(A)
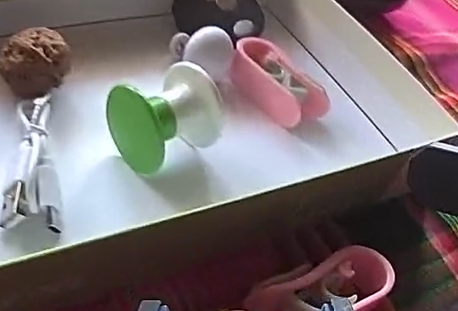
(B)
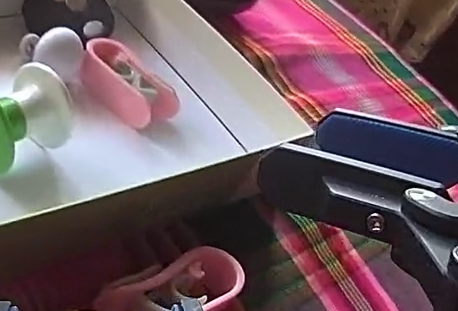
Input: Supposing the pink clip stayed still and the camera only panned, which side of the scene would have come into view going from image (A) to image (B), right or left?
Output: Right.
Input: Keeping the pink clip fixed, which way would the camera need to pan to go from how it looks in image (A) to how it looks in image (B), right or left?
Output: Right.
